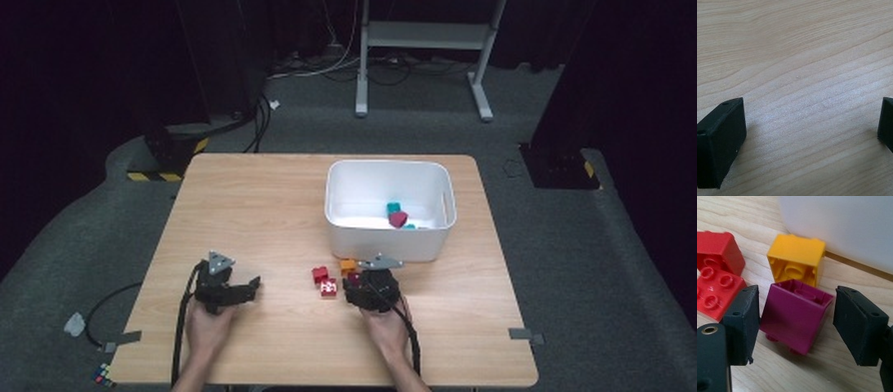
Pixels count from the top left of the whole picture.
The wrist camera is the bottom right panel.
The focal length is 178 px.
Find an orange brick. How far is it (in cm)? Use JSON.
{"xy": [796, 259], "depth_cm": 10.2}
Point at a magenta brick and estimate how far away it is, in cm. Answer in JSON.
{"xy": [794, 318], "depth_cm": 8.0}
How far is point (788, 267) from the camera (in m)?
0.107
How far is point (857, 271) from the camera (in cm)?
12.9
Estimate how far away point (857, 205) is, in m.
0.087
